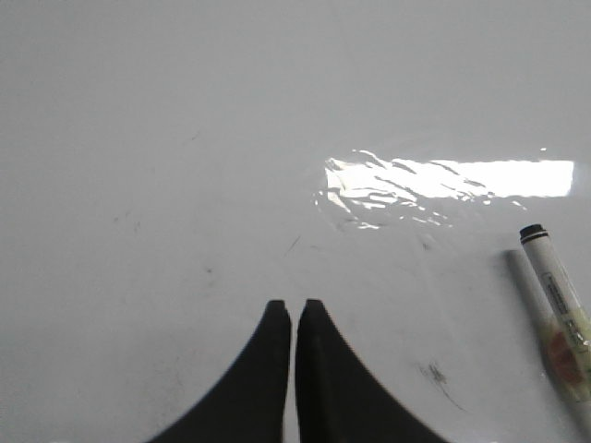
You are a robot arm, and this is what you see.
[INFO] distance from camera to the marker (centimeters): 25
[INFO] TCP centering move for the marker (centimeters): right 15 / down 9
